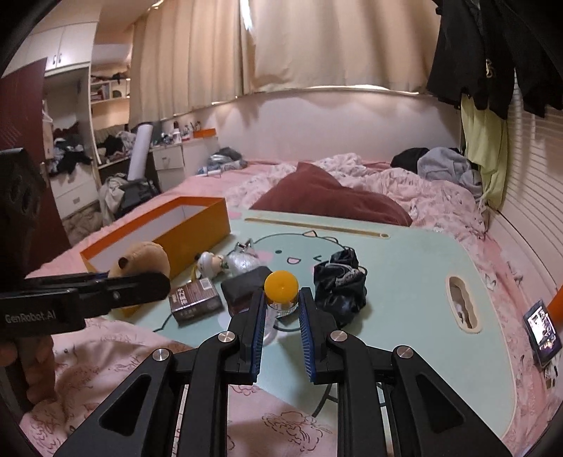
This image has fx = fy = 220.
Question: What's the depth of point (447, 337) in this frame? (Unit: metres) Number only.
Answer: 0.15

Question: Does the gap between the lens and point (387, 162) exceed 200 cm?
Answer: No

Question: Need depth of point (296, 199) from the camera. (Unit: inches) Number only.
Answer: 18

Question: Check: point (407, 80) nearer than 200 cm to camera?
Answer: Yes

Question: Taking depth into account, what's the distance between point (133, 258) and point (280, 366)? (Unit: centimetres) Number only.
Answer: 14

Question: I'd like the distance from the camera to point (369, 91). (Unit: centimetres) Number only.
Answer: 104

